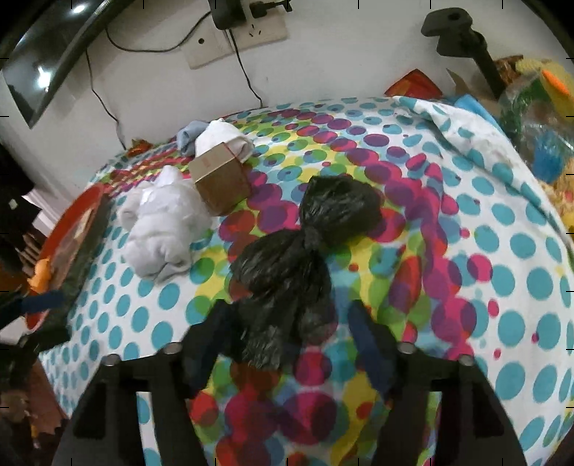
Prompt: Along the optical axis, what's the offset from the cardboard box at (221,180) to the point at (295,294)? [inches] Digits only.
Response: -2.6

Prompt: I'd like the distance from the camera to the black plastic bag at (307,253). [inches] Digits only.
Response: 5.0

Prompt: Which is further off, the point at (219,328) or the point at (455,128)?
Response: point at (455,128)

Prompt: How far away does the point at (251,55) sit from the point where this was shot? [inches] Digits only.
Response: 10.5

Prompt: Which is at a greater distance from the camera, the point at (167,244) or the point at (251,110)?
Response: point at (251,110)

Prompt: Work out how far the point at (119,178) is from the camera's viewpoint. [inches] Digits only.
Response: 14.8

